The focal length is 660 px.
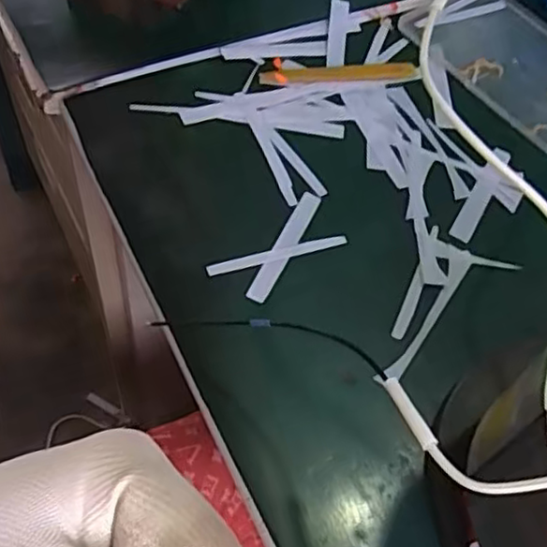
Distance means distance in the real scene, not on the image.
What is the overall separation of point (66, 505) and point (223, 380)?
23.5 cm

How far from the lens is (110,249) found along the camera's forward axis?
800 mm

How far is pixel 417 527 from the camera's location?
0.36 meters

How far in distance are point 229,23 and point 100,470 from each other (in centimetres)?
43.6

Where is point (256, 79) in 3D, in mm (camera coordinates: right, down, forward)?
(-14, -156, 527)

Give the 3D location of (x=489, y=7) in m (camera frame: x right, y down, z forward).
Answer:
(0.199, -0.246, 0.614)

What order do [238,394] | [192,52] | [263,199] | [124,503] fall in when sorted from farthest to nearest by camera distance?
[192,52] → [263,199] → [238,394] → [124,503]

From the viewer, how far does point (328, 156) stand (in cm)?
49.7

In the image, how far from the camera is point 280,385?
0.41m

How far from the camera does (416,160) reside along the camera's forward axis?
50.3 centimetres

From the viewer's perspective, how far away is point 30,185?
1355mm

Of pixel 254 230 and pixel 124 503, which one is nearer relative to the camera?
pixel 124 503

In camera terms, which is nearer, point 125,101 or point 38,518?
point 38,518

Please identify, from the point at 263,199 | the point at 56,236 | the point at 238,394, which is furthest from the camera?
the point at 56,236

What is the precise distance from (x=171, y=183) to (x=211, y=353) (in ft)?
0.42

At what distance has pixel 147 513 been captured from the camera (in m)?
0.17

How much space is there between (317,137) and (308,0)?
0.496ft

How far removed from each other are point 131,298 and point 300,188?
0.40m

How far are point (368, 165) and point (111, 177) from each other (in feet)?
0.62

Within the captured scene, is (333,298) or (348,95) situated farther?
(348,95)

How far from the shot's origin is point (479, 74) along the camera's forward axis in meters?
0.56

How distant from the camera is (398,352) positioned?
1.358 ft

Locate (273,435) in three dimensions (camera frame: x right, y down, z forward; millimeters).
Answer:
(0, 100, 405)
